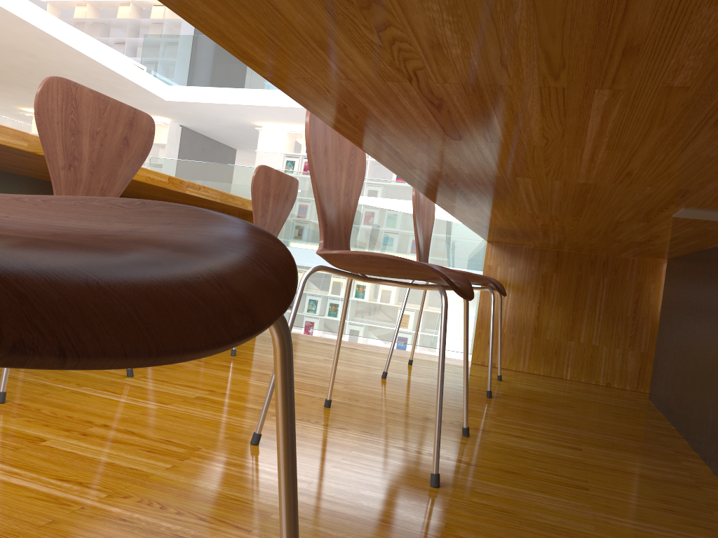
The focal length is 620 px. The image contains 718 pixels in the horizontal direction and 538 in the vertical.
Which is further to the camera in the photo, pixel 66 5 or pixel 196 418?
pixel 66 5

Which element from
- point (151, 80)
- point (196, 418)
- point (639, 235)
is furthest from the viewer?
point (151, 80)

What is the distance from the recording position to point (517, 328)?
2765mm

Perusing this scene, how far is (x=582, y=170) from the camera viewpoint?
915mm

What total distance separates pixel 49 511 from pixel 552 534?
731mm

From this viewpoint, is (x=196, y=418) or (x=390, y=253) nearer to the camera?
(x=196, y=418)

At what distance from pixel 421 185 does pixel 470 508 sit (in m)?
0.63

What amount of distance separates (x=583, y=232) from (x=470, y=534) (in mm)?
1153

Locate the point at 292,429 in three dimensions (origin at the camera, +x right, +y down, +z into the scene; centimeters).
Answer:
(-4, 10, 39)

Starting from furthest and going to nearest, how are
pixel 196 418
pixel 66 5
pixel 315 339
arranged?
1. pixel 66 5
2. pixel 315 339
3. pixel 196 418

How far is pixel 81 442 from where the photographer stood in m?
1.10

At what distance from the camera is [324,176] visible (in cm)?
133

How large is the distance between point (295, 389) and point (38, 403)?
0.69 metres

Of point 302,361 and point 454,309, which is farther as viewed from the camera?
point 454,309

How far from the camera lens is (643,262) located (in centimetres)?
262

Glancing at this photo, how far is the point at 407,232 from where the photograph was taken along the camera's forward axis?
296 cm

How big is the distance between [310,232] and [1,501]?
90.5 inches

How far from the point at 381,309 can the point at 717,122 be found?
95.1 inches

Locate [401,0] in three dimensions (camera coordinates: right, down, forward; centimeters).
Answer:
(3, -18, 42)

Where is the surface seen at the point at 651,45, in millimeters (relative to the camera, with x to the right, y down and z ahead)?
(207, -158, 441)

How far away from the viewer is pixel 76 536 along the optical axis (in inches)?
30.1

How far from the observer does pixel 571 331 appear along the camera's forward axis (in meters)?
2.70

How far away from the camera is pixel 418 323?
8.20 ft
